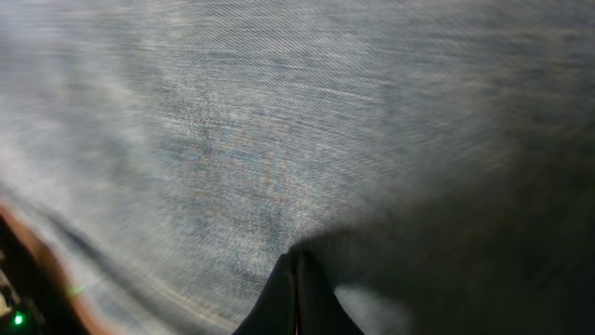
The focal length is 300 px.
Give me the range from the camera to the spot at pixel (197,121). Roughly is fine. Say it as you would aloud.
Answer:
four inches
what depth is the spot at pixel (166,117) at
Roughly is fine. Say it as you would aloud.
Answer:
five inches
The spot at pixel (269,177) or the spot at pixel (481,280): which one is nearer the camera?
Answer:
the spot at pixel (481,280)
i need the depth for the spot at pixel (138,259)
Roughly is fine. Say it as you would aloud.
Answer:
six inches
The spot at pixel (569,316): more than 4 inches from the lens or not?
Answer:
no
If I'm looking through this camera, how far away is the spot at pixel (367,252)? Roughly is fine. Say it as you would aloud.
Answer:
three inches
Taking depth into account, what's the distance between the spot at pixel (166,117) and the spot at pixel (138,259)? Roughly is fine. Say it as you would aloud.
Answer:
three inches
